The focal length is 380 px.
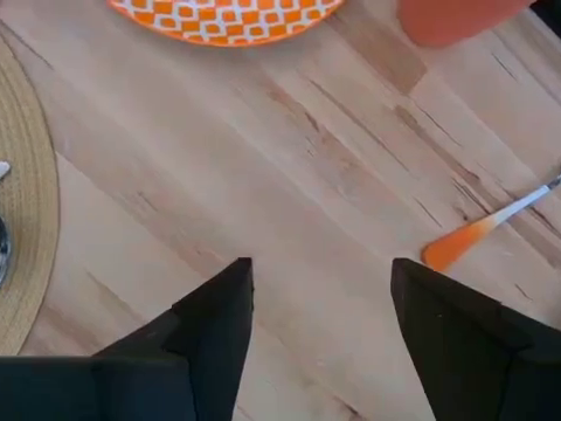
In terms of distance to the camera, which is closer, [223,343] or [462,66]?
[223,343]

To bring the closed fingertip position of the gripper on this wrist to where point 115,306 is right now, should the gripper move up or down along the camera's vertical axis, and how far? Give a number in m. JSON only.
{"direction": "down", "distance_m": 0.043}

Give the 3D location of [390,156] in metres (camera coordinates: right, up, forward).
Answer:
(0.080, 0.039, 0.270)

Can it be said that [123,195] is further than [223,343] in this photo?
Yes

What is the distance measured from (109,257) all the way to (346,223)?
159 millimetres

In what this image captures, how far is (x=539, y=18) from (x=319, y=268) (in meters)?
0.26

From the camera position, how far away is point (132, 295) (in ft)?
0.81

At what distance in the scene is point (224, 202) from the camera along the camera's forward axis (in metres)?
0.26

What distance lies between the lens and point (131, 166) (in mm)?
249

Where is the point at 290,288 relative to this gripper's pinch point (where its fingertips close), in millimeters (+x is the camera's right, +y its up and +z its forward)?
(-7, -34, 150)

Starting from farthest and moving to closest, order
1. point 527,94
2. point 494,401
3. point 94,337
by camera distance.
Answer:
point 527,94
point 94,337
point 494,401

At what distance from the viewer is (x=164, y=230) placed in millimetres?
250

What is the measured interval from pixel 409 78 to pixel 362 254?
13.3 centimetres

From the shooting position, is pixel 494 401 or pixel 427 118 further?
pixel 427 118

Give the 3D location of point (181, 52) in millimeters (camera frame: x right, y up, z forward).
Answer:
(-66, 107, 256)

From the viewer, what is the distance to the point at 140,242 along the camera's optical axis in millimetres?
248

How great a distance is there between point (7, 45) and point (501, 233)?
1.193 ft

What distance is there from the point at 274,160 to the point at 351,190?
0.190 feet

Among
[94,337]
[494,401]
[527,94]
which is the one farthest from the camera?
[527,94]

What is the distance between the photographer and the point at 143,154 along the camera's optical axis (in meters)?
0.25

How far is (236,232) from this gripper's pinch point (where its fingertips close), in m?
0.15

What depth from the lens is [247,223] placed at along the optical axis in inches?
10.11

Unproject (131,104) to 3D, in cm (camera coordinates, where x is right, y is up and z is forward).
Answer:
(-9.8, 7.0, 25.1)

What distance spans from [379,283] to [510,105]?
17.1 cm

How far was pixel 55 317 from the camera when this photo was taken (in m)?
0.24

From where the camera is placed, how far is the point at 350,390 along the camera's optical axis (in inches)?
10.25

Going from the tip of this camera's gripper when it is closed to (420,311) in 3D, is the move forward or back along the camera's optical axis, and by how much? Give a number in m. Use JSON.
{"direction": "back", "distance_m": 0.023}
